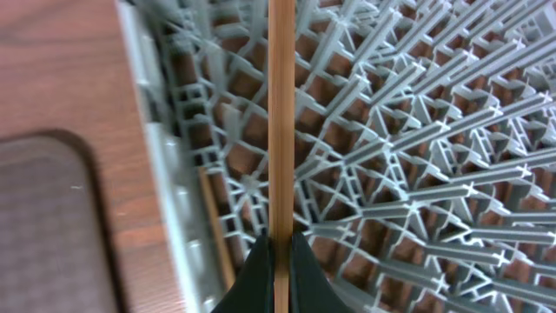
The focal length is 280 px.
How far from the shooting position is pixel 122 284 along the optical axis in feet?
0.818

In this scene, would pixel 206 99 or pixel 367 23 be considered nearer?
pixel 206 99

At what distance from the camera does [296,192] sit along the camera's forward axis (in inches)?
10.68

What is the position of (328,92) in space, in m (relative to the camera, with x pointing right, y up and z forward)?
(0.058, 0.067, 0.305)

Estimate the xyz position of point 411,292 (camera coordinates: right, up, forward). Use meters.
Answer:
(0.132, -0.133, 0.271)

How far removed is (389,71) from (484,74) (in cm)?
11.7

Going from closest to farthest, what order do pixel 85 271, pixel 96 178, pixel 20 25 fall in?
pixel 85 271, pixel 96 178, pixel 20 25

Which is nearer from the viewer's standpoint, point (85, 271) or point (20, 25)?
point (85, 271)

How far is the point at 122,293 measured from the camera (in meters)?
0.248

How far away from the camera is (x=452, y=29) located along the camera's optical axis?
1.057 ft

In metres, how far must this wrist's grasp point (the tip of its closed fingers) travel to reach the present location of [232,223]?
0.172

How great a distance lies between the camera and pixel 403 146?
0.936ft

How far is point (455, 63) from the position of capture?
281 mm

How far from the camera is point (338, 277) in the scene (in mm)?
270

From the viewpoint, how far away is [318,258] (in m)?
0.275

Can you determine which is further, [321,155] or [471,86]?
[471,86]

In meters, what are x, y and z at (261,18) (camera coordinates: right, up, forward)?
(-0.015, 0.144, 0.297)

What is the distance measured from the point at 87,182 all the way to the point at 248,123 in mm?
161

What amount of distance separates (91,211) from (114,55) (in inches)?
6.39

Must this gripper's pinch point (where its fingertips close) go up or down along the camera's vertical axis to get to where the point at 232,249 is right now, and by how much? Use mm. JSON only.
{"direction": "down", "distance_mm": 52}

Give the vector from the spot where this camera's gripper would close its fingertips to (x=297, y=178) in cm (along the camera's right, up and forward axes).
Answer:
(2.1, 1.2, 17.5)

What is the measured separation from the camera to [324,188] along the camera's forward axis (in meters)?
0.270

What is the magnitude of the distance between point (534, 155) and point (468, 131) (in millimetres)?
65

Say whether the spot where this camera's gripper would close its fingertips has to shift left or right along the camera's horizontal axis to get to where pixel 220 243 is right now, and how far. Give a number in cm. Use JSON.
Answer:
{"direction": "left", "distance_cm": 5.0}

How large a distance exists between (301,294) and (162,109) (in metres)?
0.172

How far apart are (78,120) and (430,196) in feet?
1.165

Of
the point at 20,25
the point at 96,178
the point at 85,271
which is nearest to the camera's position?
the point at 85,271
